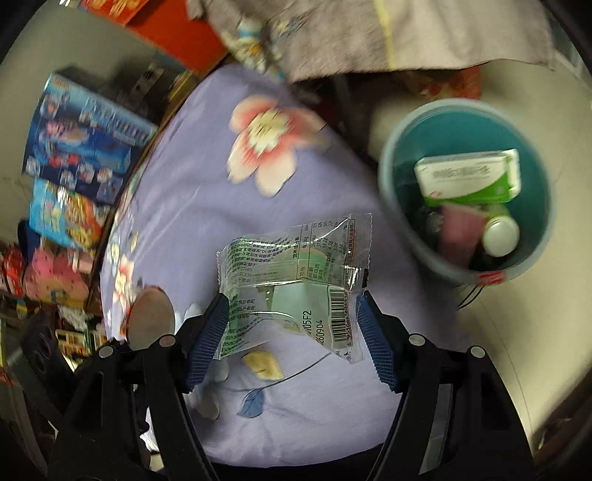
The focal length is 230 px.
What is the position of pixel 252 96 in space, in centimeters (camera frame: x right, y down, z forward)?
(-6.0, -21.4, 29.0)

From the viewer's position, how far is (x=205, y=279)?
0.910 feet

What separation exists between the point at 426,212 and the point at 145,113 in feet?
3.02

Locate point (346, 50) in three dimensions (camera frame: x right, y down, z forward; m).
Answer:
(0.101, -0.357, 0.315)

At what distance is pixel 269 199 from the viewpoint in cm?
24.3

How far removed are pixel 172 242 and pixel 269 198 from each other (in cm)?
21.5

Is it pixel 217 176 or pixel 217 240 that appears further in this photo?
pixel 217 176

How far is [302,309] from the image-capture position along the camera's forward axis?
0.340 ft

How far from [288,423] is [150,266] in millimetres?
377

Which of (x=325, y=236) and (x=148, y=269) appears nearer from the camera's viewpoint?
(x=325, y=236)

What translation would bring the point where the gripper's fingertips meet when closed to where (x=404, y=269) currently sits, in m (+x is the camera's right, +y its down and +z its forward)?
(0.089, -0.012, 0.037)

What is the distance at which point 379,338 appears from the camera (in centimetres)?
7.8

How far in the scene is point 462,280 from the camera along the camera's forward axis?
17.2 cm

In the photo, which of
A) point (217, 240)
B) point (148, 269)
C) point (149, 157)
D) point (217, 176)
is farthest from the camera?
point (149, 157)

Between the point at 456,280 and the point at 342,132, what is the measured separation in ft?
2.53

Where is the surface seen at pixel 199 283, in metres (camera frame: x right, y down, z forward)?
(-0.124, 0.060, 0.283)

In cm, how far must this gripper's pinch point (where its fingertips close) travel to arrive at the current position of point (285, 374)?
10.5

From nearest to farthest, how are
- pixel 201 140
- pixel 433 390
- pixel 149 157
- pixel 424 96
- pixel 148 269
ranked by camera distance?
pixel 433 390 → pixel 201 140 → pixel 148 269 → pixel 149 157 → pixel 424 96

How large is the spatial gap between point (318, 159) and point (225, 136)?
0.17m

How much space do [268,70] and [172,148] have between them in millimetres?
376

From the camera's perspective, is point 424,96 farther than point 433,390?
Yes

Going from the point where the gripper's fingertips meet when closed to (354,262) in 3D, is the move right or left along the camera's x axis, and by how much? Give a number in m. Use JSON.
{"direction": "right", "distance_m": 0.029}

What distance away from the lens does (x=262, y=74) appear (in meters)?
0.38

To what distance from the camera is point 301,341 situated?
0.18 m

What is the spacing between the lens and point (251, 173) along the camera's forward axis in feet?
0.87

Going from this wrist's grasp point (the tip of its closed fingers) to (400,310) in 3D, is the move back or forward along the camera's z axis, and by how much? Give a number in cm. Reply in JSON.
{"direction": "forward", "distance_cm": 2.0}

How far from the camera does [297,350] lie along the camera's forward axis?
0.18 meters
